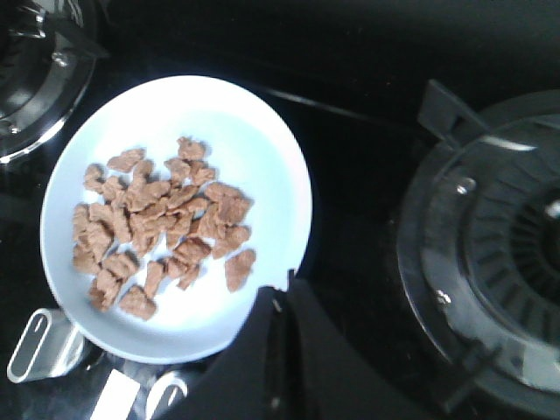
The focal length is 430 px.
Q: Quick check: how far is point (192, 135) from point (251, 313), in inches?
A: Approx. 9 inches.
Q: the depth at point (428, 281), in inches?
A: Approx. 10 inches.
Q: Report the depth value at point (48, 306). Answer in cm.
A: Approx. 31 centimeters.
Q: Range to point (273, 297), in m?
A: Approx. 0.10 meters.
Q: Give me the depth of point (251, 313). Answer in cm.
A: Approx. 10 centimeters.
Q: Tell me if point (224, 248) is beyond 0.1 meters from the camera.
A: Yep.
